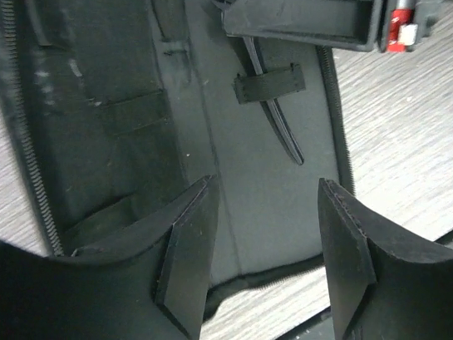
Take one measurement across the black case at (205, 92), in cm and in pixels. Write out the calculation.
Real size ≈ 17.5 cm
Endpoints: (15, 150), (331, 54)
Size in the image = √((331 − 15)² + (150 − 54)²) = 330 px
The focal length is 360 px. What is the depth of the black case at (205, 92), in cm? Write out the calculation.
Distance from the camera = focal length × real size ÷ size in the image = 360 × 17.5 ÷ 330 = 19.1 cm
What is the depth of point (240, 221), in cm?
24.8
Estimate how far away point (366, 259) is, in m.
0.07
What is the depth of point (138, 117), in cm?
19.7
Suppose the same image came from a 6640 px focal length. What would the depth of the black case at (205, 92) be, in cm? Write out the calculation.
Distance from the camera = focal length × real size ÷ size in the image = 6640 × 17.5 ÷ 330 = 352.1 cm
